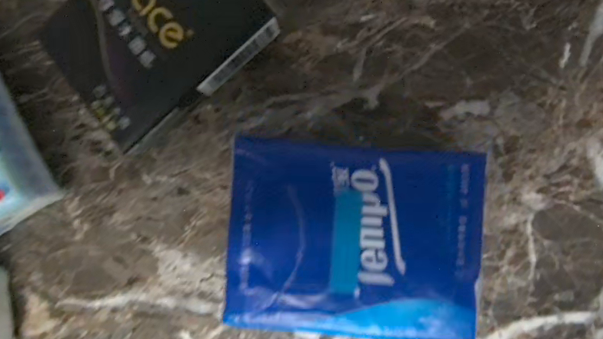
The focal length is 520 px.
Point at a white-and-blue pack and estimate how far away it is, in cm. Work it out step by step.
Position in the image: (354, 228)
Edges: (229, 233), (481, 250)
Span in the image = √((481 - 229)² + (250 - 233)²) = 253 px
Physical span ≈ 7.2 cm
Depth = focal length · physical span / span in the image = 520 · 7.2 / 253 = 14.8 cm
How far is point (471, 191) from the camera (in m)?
0.15
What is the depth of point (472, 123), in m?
0.17
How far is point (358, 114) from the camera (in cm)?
17.6
